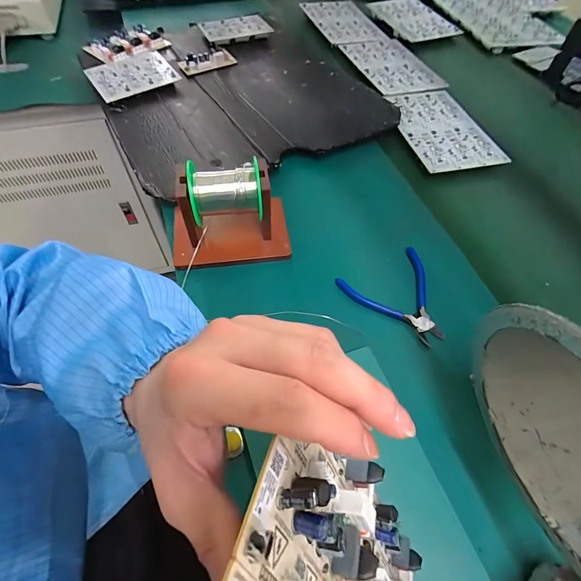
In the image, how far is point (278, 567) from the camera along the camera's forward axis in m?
0.113

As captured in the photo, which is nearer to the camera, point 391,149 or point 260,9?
point 391,149

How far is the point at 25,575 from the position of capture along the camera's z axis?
216 millimetres

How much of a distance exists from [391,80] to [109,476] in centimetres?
74.1

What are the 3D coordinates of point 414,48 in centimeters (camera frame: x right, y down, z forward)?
(26.2, -51.1, 69.2)

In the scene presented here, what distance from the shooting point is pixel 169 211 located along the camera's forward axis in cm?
43.7

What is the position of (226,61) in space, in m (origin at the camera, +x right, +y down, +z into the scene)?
(-0.124, -0.442, 0.632)

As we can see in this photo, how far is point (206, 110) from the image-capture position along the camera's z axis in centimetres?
54.5

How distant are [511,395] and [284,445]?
0.755ft

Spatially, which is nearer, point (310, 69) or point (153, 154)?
point (153, 154)

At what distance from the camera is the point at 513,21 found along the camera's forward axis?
75.7cm

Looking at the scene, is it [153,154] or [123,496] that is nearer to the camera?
[123,496]

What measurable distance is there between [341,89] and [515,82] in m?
0.378

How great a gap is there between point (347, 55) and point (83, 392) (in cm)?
73.3

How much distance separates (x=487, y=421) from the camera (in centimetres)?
27.8

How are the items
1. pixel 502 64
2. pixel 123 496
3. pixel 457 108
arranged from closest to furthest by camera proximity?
pixel 123 496 → pixel 457 108 → pixel 502 64

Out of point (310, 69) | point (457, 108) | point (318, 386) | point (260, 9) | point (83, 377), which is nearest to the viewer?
point (318, 386)

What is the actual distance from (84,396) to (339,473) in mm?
141

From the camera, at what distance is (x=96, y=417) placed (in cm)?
17.5

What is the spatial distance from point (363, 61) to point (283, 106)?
208 millimetres

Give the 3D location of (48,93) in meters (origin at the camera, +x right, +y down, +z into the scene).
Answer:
(-0.487, -0.396, 0.659)

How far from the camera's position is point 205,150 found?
0.495 meters

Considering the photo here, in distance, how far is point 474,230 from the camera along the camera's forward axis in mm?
466
